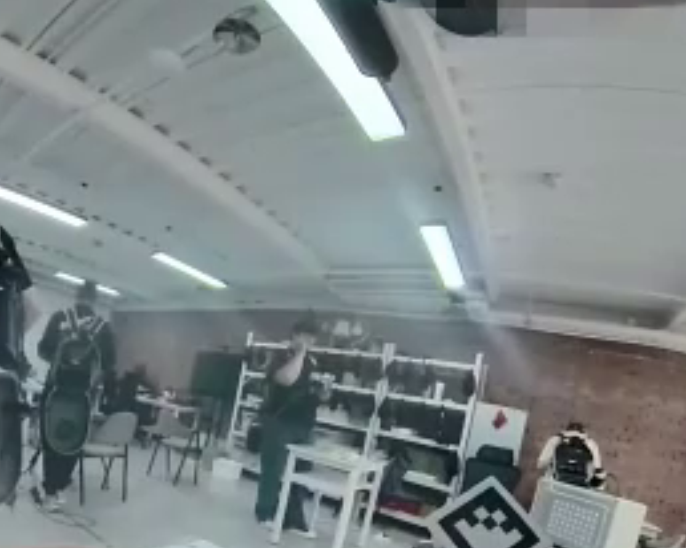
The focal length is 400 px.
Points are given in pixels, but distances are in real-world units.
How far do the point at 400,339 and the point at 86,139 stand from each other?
367.5 centimetres

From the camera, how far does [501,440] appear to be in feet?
12.522

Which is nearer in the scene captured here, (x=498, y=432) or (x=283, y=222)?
(x=498, y=432)

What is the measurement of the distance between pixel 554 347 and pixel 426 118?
2.790 metres

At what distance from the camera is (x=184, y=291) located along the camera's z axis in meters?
5.019

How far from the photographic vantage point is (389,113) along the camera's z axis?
7.301 ft

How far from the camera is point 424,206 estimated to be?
3.902m

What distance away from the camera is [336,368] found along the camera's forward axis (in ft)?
14.501

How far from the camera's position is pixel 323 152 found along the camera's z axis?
3410 millimetres

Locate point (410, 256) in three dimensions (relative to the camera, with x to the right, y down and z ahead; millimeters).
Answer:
(781, -207, 4966)

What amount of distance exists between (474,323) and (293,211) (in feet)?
7.430

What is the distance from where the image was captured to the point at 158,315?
193.49 inches

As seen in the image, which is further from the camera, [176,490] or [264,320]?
[264,320]

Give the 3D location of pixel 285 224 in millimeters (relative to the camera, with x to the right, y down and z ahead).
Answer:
(-631, -571, 4733)

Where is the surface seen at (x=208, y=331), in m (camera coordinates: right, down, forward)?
(-1.604, 0.646, 4.682)

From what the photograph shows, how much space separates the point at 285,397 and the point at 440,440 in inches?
70.68

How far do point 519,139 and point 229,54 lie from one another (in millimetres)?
1850

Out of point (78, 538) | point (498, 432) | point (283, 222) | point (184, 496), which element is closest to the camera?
point (78, 538)

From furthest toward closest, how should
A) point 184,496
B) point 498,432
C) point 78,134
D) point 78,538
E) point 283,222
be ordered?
point 283,222, point 498,432, point 78,134, point 184,496, point 78,538

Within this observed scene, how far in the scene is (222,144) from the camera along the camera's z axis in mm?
3422

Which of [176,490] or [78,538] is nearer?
[78,538]

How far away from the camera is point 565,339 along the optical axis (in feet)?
14.121

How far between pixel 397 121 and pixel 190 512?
2759 mm
